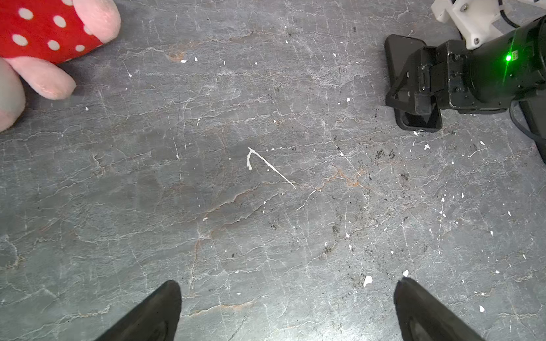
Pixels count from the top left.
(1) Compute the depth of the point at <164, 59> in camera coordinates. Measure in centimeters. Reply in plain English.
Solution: The z-distance from the camera to the point at <164, 59> is 27.3 cm.
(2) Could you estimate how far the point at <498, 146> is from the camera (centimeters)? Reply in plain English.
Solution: The range from the camera to the point at <498, 146> is 33.0 cm.
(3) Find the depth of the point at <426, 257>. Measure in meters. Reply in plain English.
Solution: The point at <426, 257> has a depth from the camera of 0.261 m.
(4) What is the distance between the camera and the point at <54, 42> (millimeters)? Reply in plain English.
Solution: The depth of the point at <54, 42> is 214 mm.
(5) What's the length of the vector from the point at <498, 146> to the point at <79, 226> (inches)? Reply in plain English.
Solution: Measured point to point, the point at <498, 146> and the point at <79, 226> are 21.9 in apart.
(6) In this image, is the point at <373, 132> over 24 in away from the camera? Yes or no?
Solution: No
